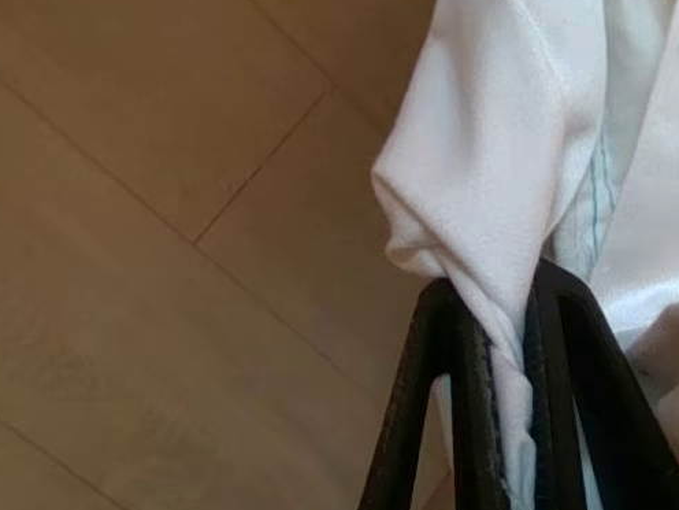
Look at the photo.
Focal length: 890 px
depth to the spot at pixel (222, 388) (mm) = 733
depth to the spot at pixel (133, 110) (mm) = 737
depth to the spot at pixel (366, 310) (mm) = 788
